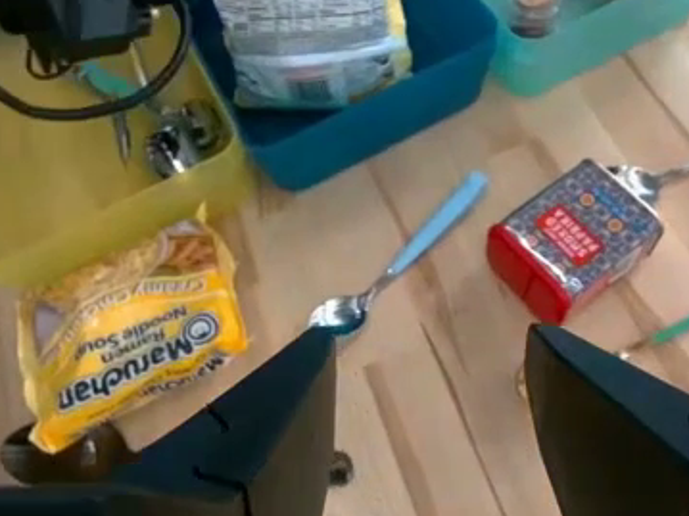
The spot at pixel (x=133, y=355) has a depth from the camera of 36 cm.
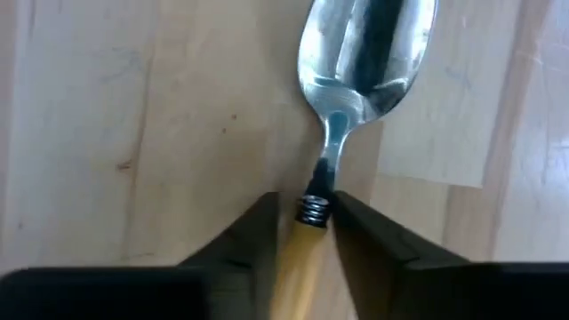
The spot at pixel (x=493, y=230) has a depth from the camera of 11 cm.
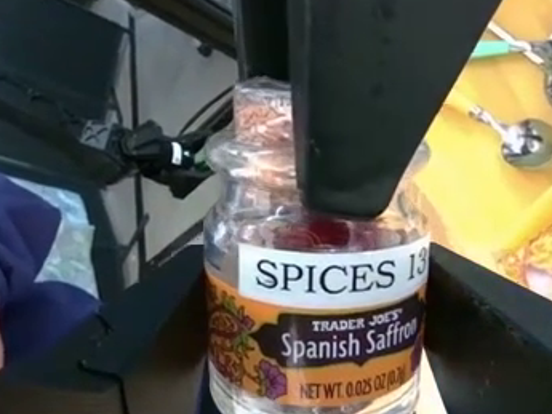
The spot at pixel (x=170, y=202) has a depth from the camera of 247 cm.
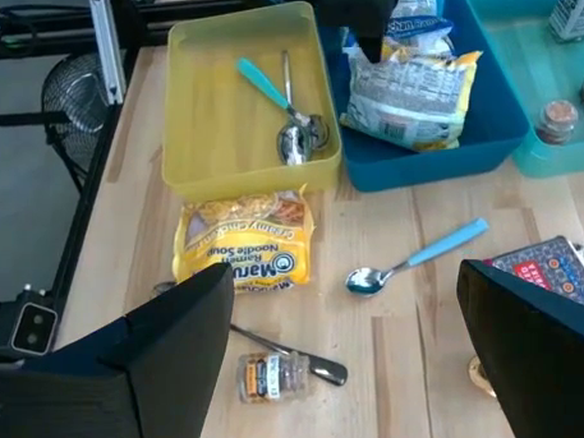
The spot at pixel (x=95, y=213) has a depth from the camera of 50 cm.
